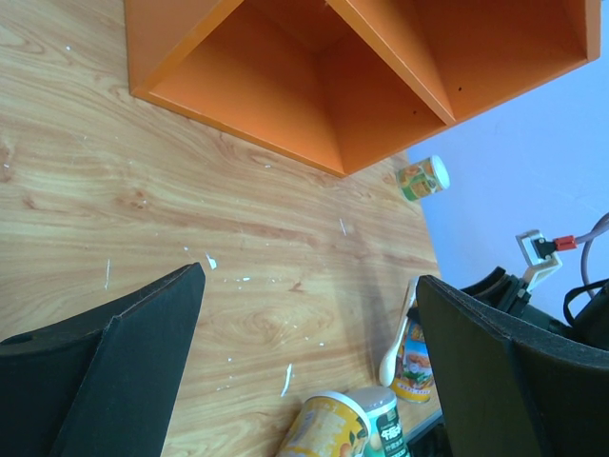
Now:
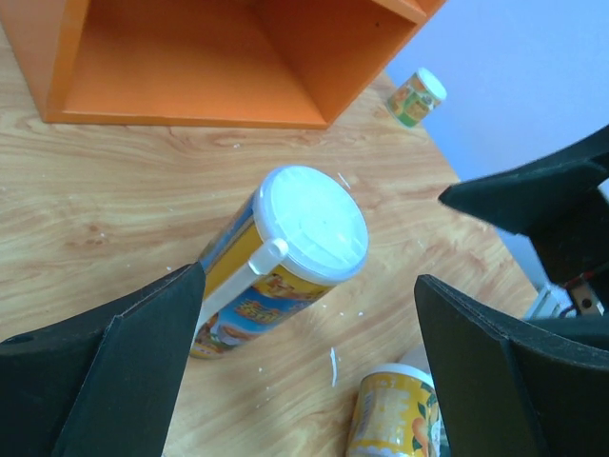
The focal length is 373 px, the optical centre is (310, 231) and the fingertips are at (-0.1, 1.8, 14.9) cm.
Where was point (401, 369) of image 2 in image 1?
[344, 400]
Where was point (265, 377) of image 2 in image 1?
[232, 367]
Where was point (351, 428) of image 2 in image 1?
[286, 437]
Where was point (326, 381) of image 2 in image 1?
[278, 390]
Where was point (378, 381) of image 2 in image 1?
[322, 403]
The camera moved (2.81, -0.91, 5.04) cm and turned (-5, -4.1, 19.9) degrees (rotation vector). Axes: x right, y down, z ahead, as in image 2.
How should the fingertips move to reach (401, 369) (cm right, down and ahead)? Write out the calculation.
In image 1: (344, 400)
Lens distortion: small
With the camera's turn undone = (344, 400) rotated by (5, 4.1, -19.9) degrees = (418, 339)
Shift in y = 339 − 369 = -30 px
Pixels from centre = 339 − 231 = 108 px
Depth = (focal length × move down − pixels from centre × move ahead) ÷ shift = (373 × (-0.91) − 108 × 5.04) ÷ (-30) = (-339.43 − 544.32) ÷ (-30) = -883.75 ÷ (-30) = 29.5 cm
Right of the camera = (x − centre x) × depth ÷ focal length = (401 − 310) × 29.5 ÷ 373 = 7.2 cm
Down from the camera = (y − centre y) × depth ÷ focal length = (369 − 231) × 29.5 ÷ 373 = 10.9 cm
Offset = (right, down, depth) − fingertips = (7.2, 10.9, 29.5) − (-0.1, 1.8, 14.9) = (7.3, 9.1, 14.6) cm
Would the fingertips close on that exact spot? no
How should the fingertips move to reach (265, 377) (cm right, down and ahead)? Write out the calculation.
In image 1: (232, 367)
Lens distortion: small
With the camera's turn undone = (232, 367) rotated by (5, 4.1, -19.9) degrees = (304, 344)
Shift in x = 304 − 265 = 39 px
Pixels from centre = 304 − 310 = -6 px
Depth = (focal length × move right − pixels from centre × move ahead) ÷ shift = (373 × 2.81 − (-6) × 5.04) ÷ 39 = (1048.13 − (-30.24)) ÷ 39 = 1078.37 ÷ 39 = 27.7 cm
Right of the camera = (x − centre x) × depth ÷ focal length = (265 − 310) × 27.7 ÷ 373 = -3.3 cm
Down from the camera = (y − centre y) × depth ÷ focal length = (377 − 231) × 27.7 ÷ 373 = 10.8 cm
Offset = (right, down, depth) − fingertips = (-3.3, 10.8, 27.7) − (-0.1, 1.8, 14.9) = (-3.2, 9.0, 12.8) cm
Would the fingertips close on that exact spot? no
